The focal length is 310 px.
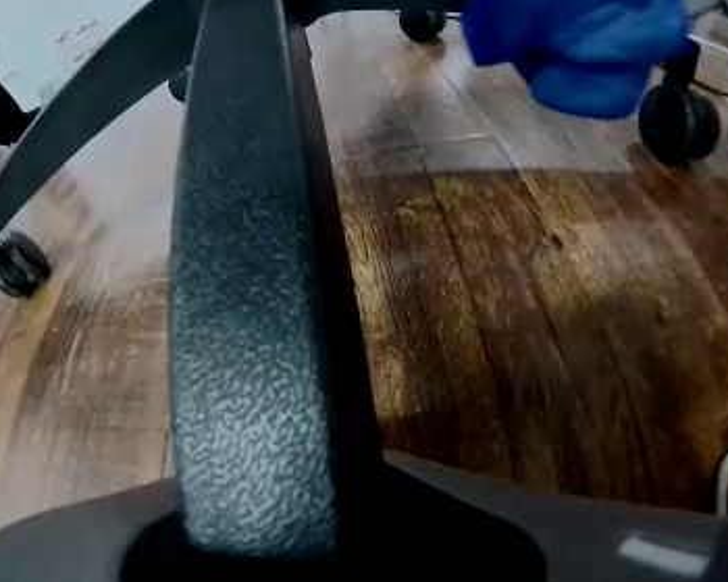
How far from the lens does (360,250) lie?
0.192 metres

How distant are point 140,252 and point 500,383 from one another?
0.275 metres

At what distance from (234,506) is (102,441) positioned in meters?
0.154

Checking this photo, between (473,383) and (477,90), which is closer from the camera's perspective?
(473,383)

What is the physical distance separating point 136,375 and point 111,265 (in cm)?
12.7

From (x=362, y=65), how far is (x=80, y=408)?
482 millimetres

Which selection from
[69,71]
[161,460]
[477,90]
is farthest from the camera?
[69,71]

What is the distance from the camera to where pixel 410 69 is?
0.345 m

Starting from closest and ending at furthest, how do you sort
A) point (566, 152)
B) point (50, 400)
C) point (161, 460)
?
1. point (161, 460)
2. point (50, 400)
3. point (566, 152)

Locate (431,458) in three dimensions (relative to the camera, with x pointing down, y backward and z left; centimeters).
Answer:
(7.0, -12.3, -3.0)

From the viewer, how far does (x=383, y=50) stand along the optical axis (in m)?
0.402

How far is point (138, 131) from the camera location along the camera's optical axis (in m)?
0.403

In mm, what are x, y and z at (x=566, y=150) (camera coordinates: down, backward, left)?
(-112, -225, -165)

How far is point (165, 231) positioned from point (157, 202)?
5.8cm

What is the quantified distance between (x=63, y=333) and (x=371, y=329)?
24.9 cm

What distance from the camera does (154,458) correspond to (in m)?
0.131

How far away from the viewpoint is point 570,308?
15.3 centimetres

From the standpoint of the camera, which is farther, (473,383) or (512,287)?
(512,287)

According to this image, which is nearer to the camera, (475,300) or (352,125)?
(475,300)

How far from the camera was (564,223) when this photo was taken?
7.26 inches

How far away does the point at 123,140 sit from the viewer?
0.401 m

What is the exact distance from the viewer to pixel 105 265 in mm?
225

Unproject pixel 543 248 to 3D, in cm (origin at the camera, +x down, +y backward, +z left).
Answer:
(-2.5, -17.6, -10.6)
